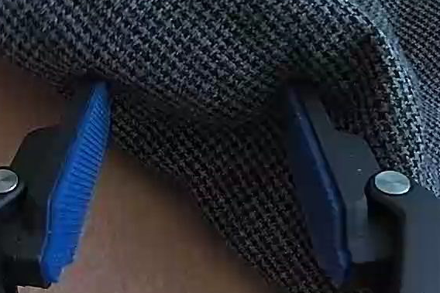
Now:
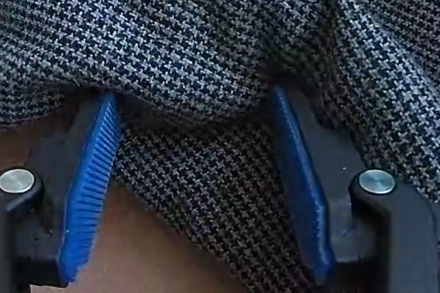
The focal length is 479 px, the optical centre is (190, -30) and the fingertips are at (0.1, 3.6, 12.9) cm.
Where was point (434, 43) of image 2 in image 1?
[437, 50]
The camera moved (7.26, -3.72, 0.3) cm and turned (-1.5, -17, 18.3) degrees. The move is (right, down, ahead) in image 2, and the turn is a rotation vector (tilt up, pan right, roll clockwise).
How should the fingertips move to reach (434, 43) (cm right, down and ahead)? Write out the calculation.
In image 1: (437, 50)
Lens distortion: too large to triangulate
Estimated depth ≈ 12.4 cm
Right of the camera ≈ 7.0 cm
Down from the camera ≈ 2.1 cm
From the fingertips = (right, down, depth) − fingertips = (7.0, 2.1, 12.4) − (0.1, 3.6, 12.9) = (6.9, -1.5, -0.5) cm
If I closed now, would that point be between the fingertips? no
